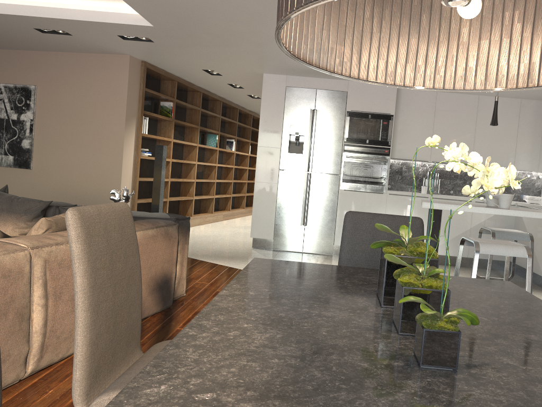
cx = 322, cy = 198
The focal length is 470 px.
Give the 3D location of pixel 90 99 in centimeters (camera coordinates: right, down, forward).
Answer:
(-315, -134, 633)

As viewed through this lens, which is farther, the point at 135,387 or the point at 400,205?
the point at 400,205

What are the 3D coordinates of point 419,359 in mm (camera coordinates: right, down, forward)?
(191, 316, 917)

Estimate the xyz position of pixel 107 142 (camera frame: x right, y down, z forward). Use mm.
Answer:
(-2902, -765, 6302)

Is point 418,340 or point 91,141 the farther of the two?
point 91,141

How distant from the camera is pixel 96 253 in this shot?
134 cm

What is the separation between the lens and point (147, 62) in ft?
21.5

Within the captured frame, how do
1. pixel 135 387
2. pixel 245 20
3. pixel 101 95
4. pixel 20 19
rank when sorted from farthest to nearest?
pixel 101 95 > pixel 20 19 > pixel 245 20 > pixel 135 387

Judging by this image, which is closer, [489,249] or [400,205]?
[489,249]

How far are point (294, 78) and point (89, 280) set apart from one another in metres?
5.65

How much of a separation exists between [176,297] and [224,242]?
3.29 metres

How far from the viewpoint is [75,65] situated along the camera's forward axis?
636 cm

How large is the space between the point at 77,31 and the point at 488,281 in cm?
529

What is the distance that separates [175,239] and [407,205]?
3.91 m

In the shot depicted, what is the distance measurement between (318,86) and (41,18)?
3.38 metres

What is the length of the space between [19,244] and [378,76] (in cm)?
189

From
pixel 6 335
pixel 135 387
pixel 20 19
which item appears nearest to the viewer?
pixel 135 387

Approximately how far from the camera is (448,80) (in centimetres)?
134

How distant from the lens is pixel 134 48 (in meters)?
5.82

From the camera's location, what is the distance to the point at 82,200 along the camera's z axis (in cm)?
640

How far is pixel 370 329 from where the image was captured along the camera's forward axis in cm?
111

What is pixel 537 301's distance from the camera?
1.56m

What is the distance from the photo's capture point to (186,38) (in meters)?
5.15
